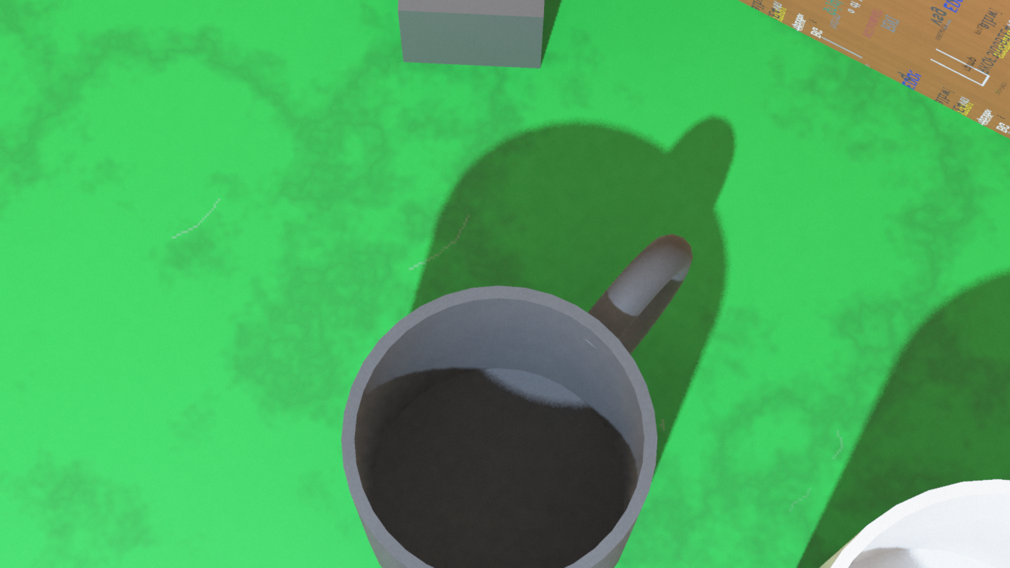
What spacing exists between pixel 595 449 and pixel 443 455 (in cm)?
4.0

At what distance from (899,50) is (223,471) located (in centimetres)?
21.2

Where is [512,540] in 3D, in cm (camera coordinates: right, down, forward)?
(0.2, 6.7, 56.4)

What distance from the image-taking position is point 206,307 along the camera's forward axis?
1.915 feet

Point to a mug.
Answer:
(510, 424)

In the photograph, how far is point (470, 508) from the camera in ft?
1.858

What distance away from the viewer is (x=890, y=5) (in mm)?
560

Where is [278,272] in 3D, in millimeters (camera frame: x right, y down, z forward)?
(-61, -3, 586)

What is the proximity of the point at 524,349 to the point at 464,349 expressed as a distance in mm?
15

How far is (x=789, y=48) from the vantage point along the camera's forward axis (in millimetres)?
604

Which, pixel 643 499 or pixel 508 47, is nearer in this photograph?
pixel 643 499

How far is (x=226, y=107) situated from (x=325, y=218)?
42 mm

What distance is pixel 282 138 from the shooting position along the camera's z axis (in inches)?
23.47

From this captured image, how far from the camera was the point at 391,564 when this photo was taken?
51.3cm

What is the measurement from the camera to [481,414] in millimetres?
573

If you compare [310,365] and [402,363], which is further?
[310,365]

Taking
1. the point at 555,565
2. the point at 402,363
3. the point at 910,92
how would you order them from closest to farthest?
the point at 402,363 → the point at 555,565 → the point at 910,92

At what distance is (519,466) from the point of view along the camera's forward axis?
0.569 meters
